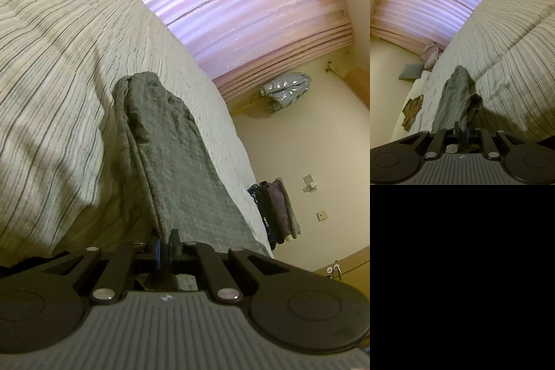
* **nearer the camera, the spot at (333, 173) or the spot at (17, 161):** spot at (17, 161)
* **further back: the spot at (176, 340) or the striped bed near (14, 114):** striped bed near (14, 114)
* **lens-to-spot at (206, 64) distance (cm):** 194.9
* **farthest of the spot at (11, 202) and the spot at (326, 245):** spot at (326, 245)
